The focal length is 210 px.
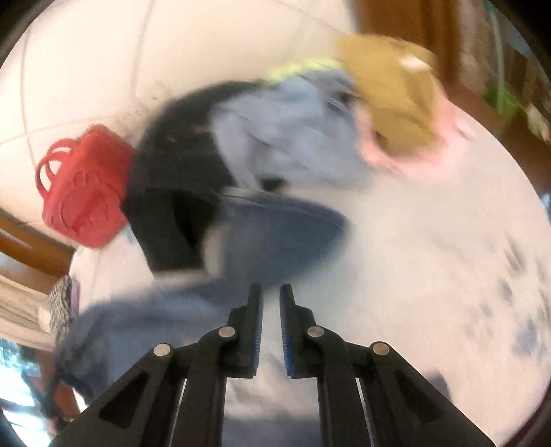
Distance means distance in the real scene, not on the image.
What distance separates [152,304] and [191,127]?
298 millimetres

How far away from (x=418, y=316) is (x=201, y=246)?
12.21 inches

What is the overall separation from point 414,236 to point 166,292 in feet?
1.21

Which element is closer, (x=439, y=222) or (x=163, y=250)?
(x=439, y=222)

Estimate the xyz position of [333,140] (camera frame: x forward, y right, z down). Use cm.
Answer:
(26.1, 8.2, -12.5)

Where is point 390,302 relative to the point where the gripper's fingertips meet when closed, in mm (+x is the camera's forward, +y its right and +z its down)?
(69, 127, 39)

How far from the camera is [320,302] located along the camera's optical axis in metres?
0.23

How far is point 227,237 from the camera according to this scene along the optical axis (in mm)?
309

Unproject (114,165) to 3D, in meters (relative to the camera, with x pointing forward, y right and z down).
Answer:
(0.342, -0.334, -0.144)

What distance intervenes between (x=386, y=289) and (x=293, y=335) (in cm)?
17.4

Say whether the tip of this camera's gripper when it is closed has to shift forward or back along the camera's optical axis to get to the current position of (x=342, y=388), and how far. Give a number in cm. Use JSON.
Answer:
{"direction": "back", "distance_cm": 8.3}

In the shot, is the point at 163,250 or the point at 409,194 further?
the point at 163,250

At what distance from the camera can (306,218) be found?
0.28 meters

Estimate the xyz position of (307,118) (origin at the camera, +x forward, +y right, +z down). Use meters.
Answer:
(0.266, 0.048, -0.160)

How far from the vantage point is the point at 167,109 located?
0.959ft

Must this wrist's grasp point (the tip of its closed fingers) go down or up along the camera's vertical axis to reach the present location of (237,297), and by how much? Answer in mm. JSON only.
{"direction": "down", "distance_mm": 47}

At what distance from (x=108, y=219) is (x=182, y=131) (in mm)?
328

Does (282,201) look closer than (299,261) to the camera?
No

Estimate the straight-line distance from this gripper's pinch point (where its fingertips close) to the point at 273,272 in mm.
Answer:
134

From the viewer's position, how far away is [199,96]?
0.30 metres

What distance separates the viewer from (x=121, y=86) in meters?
0.37

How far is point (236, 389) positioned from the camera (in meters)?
0.22

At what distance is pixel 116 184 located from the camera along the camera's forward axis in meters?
0.36

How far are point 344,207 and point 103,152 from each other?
1.511ft

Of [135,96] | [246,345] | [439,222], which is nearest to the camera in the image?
[246,345]

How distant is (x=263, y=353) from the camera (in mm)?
225

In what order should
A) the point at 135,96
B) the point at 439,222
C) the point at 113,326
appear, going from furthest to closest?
the point at 135,96, the point at 113,326, the point at 439,222
